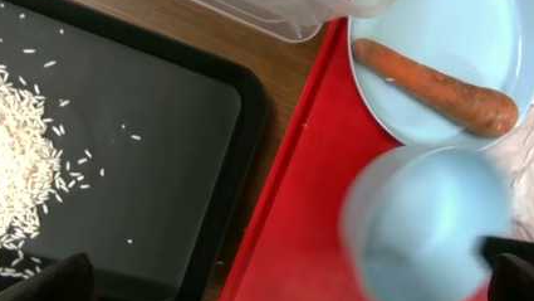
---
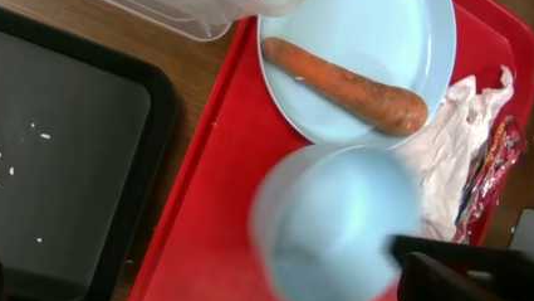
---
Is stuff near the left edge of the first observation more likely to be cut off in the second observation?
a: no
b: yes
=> b
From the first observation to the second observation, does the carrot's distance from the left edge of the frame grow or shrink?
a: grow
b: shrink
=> b
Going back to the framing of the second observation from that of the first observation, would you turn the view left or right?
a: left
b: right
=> b
